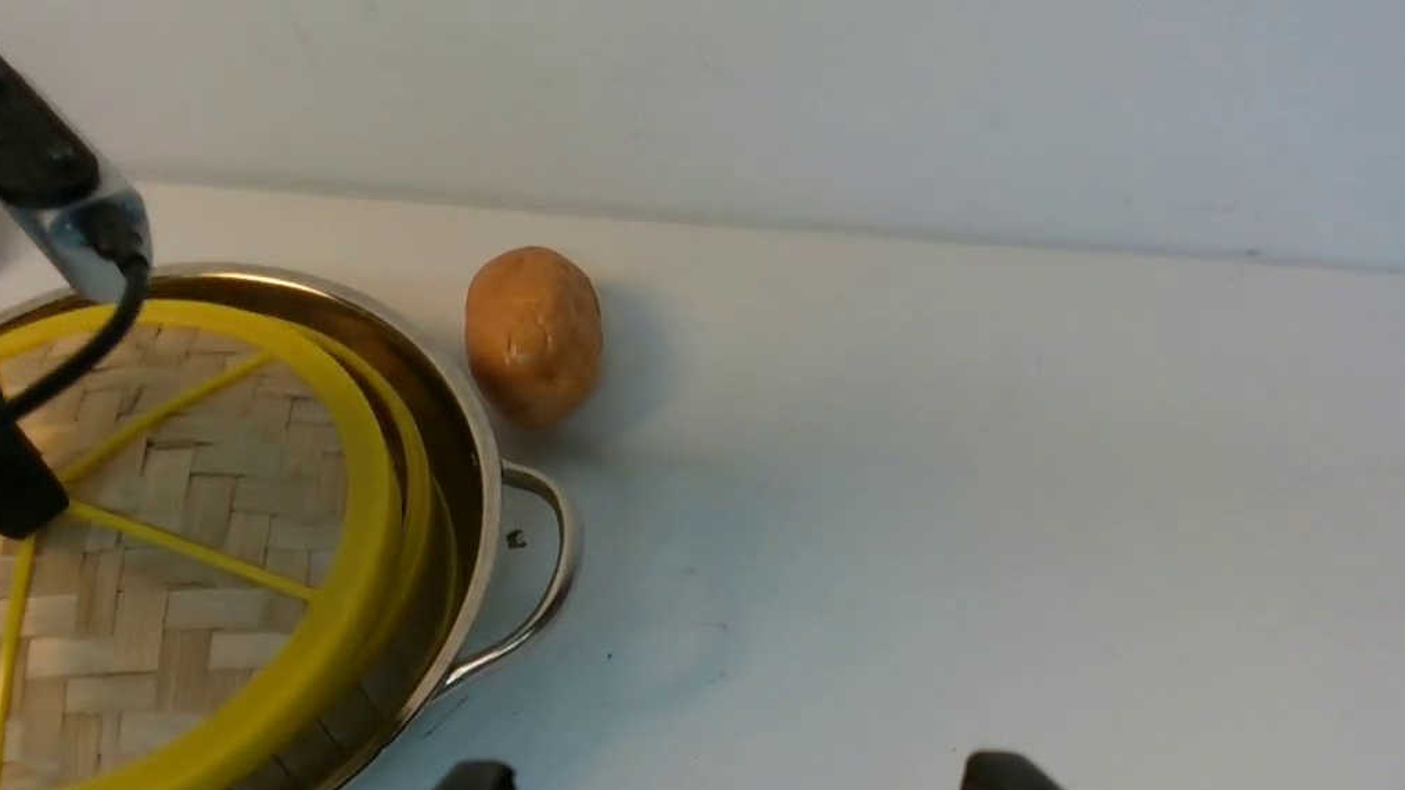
Judging by the image, how wide do you think the potato is? Round it. Answer in a sentence.
I'd estimate 6 centimetres.

Given the potato and the lid, return the one farther from the camera. Answer in a sentence.
That's the potato.

Calculate the distance from the potato at (529, 300) to the lid at (42, 688). Round it. Tell me briefly.
Looks like 25 centimetres.

